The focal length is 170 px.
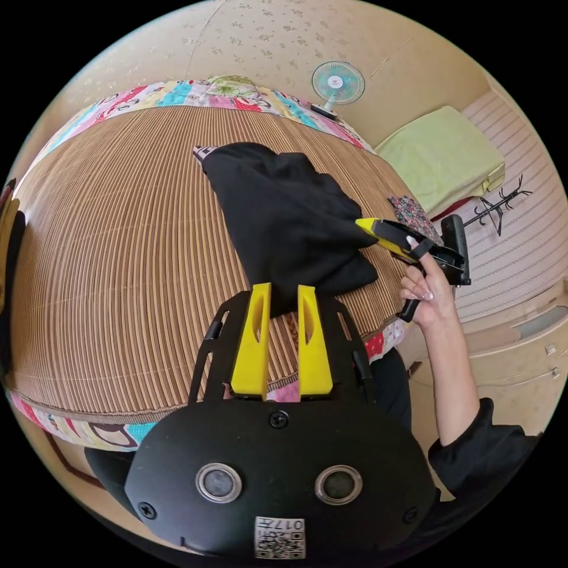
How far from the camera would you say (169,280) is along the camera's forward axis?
18.8cm

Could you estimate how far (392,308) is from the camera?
343 mm

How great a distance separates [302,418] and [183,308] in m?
0.19

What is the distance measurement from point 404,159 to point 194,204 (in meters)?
2.27

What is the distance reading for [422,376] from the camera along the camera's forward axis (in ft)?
3.56

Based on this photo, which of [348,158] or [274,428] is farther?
[348,158]

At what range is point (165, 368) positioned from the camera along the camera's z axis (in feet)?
0.50

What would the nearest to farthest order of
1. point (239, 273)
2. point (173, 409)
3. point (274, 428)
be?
point (274, 428) → point (173, 409) → point (239, 273)

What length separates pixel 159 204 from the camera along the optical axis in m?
0.21

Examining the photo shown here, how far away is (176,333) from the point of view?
6.75 inches

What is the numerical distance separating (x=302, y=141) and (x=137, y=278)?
66.2 centimetres

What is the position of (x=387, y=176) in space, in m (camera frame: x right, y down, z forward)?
(0.579, -0.644, 0.730)

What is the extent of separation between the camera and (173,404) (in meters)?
0.14

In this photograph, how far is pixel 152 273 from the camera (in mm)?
179

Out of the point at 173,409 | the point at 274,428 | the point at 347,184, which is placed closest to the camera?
the point at 274,428

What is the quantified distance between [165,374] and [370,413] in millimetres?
208

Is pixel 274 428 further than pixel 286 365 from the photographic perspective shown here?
No

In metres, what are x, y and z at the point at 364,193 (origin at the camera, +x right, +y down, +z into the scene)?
(0.270, -0.335, 0.496)

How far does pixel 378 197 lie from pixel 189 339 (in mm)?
741

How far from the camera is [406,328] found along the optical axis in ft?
1.21

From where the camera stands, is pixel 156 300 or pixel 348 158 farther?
pixel 348 158

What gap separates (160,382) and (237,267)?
0.18m

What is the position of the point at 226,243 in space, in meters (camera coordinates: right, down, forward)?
(-0.090, -0.068, 0.236)
